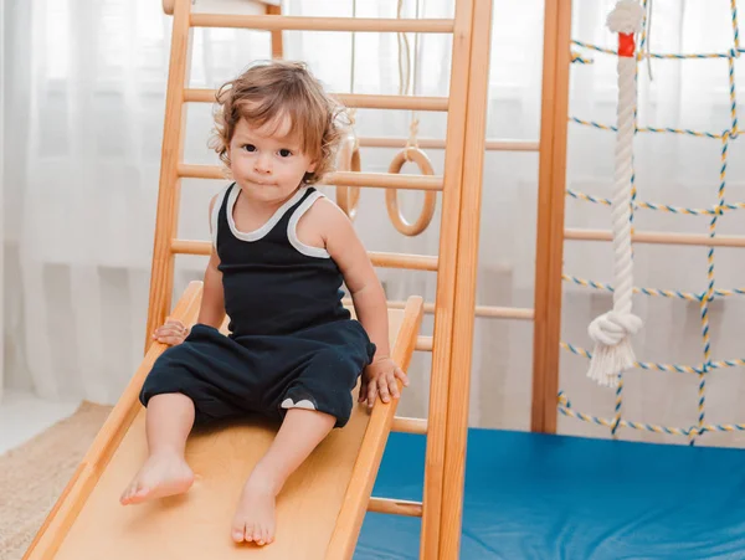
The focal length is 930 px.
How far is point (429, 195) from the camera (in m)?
1.616
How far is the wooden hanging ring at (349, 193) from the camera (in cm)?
155.1
